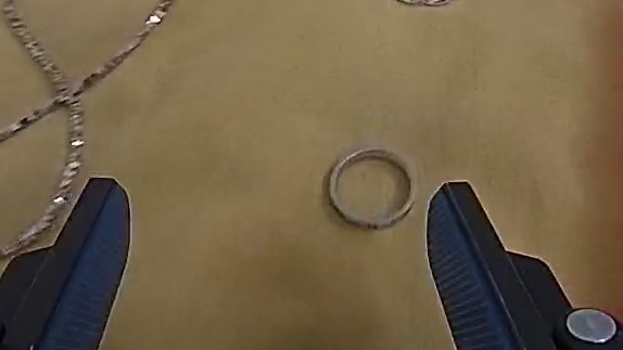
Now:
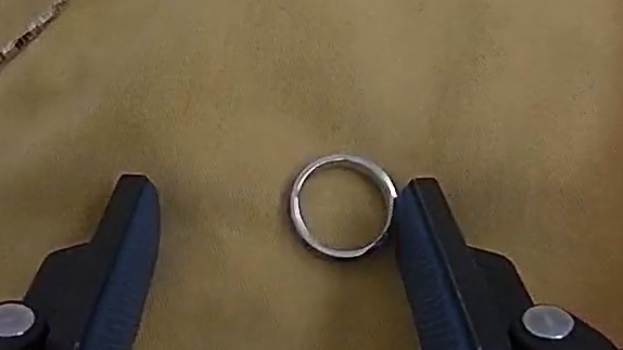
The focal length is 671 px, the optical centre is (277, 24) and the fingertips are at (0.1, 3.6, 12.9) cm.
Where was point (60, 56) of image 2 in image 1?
[144, 75]
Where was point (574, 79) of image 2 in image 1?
[553, 93]
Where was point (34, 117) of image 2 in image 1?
[122, 124]
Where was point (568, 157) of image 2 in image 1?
[546, 151]
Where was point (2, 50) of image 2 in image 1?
[95, 70]
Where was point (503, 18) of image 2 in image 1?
[497, 44]
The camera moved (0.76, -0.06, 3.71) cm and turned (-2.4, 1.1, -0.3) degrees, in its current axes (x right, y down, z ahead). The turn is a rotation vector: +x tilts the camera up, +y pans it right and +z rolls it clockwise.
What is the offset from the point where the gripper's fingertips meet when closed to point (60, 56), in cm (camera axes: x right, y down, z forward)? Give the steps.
Same point in image 1: (144, 75)
Lens distortion: too large to triangulate
Depth ≈ 13.9 cm
Right of the camera ≈ -4.7 cm
Down from the camera ≈ 0.7 cm
Offset = (right, down, depth) − fingertips = (-4.7, 0.7, 13.9) − (0.1, 3.6, 12.9) = (-4.8, -2.9, 1.0) cm
Would closing now pinch that exact spot? no
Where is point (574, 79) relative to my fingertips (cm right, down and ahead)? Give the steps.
Same point in image 1: (553, 93)
Lens distortion: significant, but it mostly cancels in the depth
With the camera's turn undone = (553, 93) rotated by (2.4, -1.1, 0.3) degrees = (537, 66)
Parallax in x = 537 − 574 = -37 px
Pixels from centre = 537 − 277 = 260 px
Depth = (focal length × move right − pixels from centre × move ahead) / parallax = (671 × 0.76 − 260 × 3.71) / (-37) = (509.96 − 964.6) / (-37) = -454.64 / (-37) = 12.3 cm
Right of the camera ≈ 5.9 cm
Down from the camera ≈ 1.1 cm
Offset = (right, down, depth) − fingertips = (5.9, 1.1, 12.3) − (0.1, 3.6, 12.9) = (5.8, -2.5, -0.6) cm
Would closing now pinch that exact spot? no
